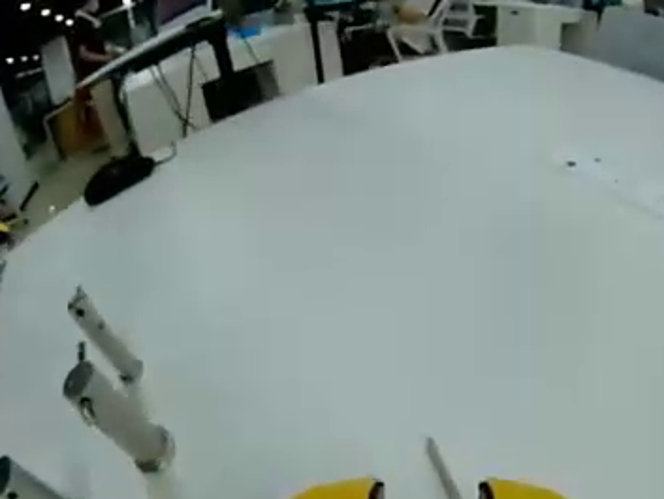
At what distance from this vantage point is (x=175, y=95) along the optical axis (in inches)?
72.90

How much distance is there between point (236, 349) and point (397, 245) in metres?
0.122

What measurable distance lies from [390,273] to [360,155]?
18.2 centimetres

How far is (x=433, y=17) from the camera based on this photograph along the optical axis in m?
1.983

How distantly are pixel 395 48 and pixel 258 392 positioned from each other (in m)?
2.323

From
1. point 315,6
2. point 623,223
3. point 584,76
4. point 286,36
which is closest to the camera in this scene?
point 623,223

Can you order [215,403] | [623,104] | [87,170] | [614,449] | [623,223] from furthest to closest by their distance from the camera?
[87,170] → [623,104] → [623,223] → [215,403] → [614,449]

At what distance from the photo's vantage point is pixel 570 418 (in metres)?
0.139

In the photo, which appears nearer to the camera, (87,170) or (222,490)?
(222,490)

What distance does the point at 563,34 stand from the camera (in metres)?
2.868

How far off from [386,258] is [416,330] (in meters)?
0.063

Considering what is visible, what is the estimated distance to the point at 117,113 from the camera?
10.522 ft

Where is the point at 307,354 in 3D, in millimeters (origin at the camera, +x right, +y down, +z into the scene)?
(-14, 54, 202)

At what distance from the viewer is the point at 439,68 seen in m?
0.655

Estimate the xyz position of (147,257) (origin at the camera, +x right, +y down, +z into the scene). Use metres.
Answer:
(-0.162, 0.001, 0.323)

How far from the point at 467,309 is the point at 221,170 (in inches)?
12.94

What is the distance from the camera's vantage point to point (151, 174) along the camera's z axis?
0.492 meters

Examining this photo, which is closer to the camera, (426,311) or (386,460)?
(386,460)

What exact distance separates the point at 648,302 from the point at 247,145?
444 mm

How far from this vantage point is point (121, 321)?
0.862 ft

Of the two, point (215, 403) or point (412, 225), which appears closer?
point (215, 403)

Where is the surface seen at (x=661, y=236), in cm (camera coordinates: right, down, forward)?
(23.4, -1.9, 21.7)

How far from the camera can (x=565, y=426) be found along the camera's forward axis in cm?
13.7
